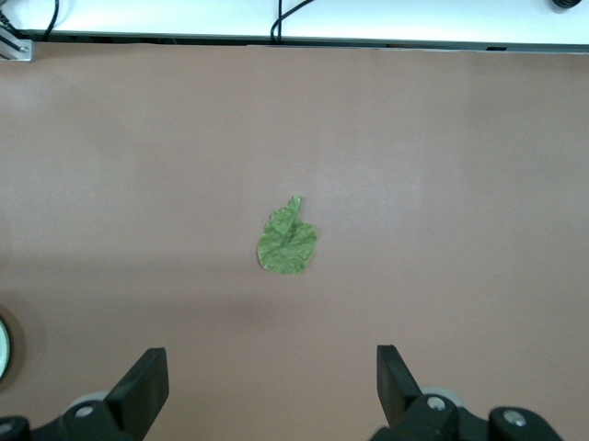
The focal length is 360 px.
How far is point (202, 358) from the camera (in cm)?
66.7
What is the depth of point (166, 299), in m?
0.67
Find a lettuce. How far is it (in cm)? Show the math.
Location: (287, 240)
Endpoints: (265, 225), (315, 247)
Apparent size = sqrt((315 - 265)**2 + (247 - 225)**2) = 55 px
Physical size ~ 10.1 cm
Depth = focal length * physical size / apparent size = 360 * 10.1 / 55 = 66.1 cm
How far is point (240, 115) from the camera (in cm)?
66.9
